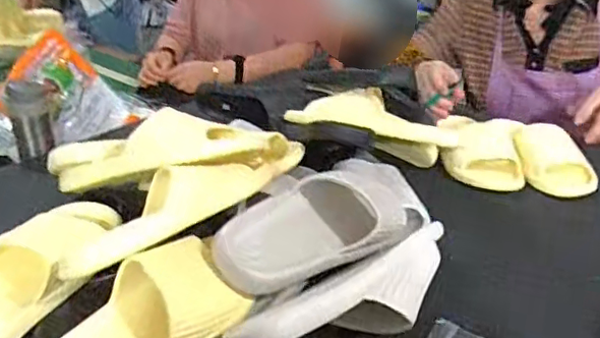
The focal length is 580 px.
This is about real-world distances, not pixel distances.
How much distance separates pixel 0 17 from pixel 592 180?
5.371 ft

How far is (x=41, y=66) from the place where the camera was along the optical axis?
3.378 ft

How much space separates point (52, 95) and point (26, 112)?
0.186 feet

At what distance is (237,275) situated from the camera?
1.789ft

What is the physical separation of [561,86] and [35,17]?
1528mm

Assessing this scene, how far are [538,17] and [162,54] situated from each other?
2.985 ft

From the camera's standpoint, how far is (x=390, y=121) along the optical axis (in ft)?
2.857

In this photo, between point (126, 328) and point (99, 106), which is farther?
point (99, 106)

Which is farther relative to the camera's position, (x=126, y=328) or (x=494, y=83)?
(x=494, y=83)

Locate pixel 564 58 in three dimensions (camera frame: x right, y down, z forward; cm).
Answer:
(50.5, -21.0, 111.0)

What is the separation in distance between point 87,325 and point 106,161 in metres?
0.214

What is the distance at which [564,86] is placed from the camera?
1122 millimetres

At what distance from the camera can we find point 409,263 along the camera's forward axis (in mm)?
567

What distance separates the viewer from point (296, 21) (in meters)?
1.639

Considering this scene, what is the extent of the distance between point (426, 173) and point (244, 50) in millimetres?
842

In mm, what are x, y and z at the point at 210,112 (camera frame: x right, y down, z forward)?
(-159, -100, 1030)

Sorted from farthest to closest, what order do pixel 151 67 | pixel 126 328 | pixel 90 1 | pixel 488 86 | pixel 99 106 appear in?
1. pixel 90 1
2. pixel 151 67
3. pixel 488 86
4. pixel 99 106
5. pixel 126 328

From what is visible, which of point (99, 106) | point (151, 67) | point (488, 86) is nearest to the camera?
point (99, 106)

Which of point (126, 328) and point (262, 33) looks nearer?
point (126, 328)

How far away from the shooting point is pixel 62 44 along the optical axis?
41.65 inches

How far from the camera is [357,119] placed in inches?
33.22

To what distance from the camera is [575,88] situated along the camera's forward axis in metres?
1.112

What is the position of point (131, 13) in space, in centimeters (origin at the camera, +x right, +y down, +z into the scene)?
(-62.9, -58.0, 217.7)
